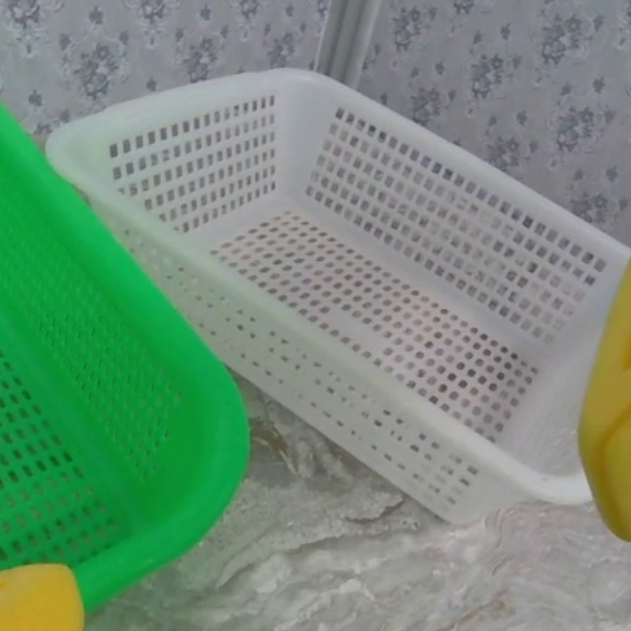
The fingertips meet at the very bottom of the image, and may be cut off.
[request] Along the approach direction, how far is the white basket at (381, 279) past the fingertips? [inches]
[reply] Roughly 16.2 in.
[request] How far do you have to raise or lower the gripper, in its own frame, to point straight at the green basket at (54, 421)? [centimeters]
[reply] 9.2 cm down.
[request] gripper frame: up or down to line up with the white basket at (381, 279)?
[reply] Down.
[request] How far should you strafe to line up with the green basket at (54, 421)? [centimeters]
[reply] 17.3 cm to the left.
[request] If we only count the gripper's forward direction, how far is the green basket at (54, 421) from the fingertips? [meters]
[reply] Roughly 0.210 m.
